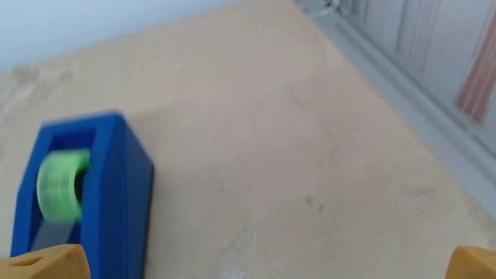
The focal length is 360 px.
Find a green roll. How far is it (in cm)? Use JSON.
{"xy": [63, 167], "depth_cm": 20.4}
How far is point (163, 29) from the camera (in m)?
0.443
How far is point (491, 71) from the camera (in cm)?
31.4
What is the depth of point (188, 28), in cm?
43.7
